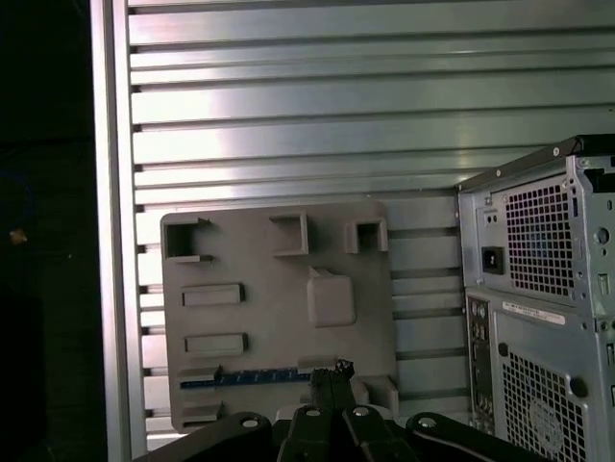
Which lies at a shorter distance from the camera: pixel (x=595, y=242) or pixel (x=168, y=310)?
Pixel (x=595, y=242)
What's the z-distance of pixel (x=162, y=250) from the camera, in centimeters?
~33.0 cm
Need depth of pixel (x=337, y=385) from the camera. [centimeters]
~15.1 cm
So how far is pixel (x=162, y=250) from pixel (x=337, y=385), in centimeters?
~23.0 cm
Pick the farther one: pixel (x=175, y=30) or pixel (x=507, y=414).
Pixel (x=175, y=30)
